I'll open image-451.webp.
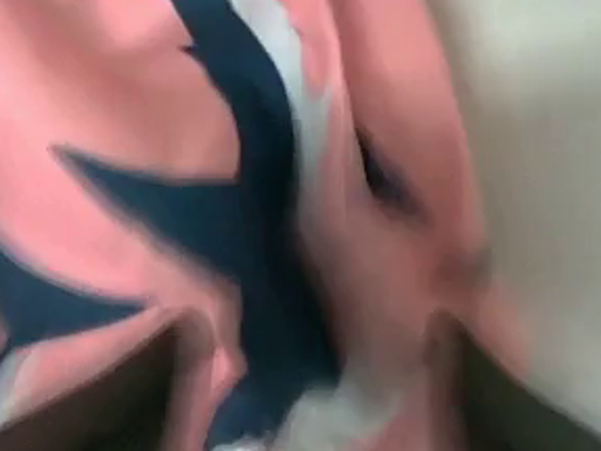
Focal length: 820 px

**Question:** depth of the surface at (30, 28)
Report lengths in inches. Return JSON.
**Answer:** {"value_in": 6.4}

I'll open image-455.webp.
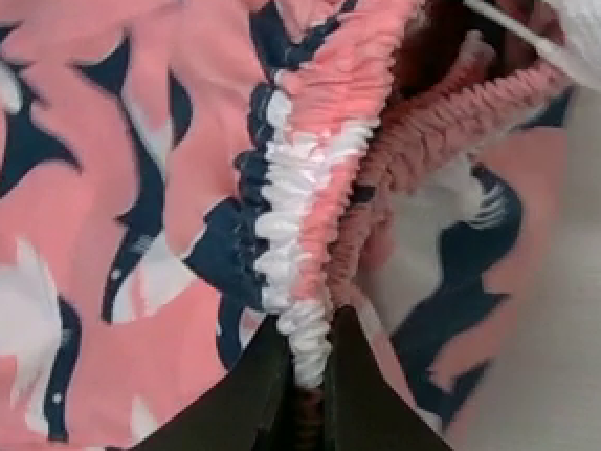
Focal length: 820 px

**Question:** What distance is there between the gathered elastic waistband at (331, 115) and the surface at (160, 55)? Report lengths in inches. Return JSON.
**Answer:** {"value_in": 8.9}

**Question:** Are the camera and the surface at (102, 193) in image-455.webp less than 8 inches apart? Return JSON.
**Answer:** {"value": false}

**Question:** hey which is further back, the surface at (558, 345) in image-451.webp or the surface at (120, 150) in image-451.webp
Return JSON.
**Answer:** {"value": "surface at (558, 345) in image-451.webp"}

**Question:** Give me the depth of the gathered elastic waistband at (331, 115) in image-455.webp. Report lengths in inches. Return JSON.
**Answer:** {"value_in": 5.2}

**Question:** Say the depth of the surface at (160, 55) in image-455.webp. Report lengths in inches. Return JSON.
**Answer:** {"value_in": 13.6}

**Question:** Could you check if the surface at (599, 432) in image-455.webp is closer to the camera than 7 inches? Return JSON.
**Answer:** {"value": false}

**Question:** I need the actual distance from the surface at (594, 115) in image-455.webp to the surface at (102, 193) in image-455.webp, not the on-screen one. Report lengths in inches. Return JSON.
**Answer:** {"value_in": 8.7}

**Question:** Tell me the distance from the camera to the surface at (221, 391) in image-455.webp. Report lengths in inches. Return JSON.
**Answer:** {"value_in": 4.0}

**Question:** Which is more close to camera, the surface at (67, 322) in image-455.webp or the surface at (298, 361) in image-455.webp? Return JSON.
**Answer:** {"value": "surface at (298, 361) in image-455.webp"}

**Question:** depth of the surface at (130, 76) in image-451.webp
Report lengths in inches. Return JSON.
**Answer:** {"value_in": 6.5}

